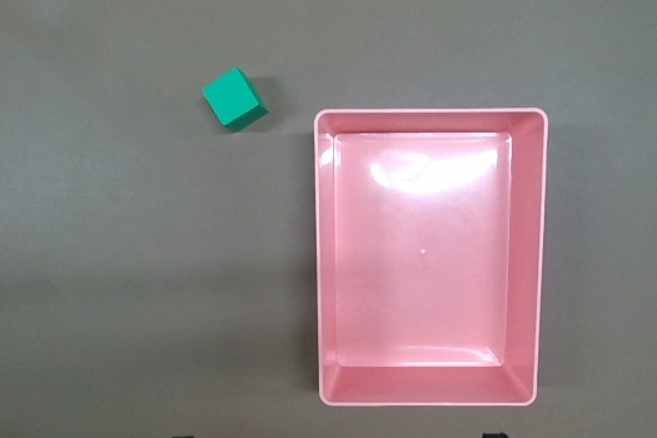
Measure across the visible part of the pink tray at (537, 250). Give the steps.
Actual size ≈ 32.2 cm
Edge pixels: (431, 110), (431, 404)
Size in the image = 404 - 110 = 294 px
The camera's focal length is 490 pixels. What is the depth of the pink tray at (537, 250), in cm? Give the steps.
Distance from the camera = focal length * actual size / size in the image = 490 * 32.2 / 294 = 53.7 cm
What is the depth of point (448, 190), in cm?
60.1
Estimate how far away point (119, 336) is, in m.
0.639
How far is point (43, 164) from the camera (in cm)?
61.0
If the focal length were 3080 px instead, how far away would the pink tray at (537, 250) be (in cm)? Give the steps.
Distance from the camera = focal length * actual size / size in the image = 3080 * 32.2 / 294 = 337.3 cm
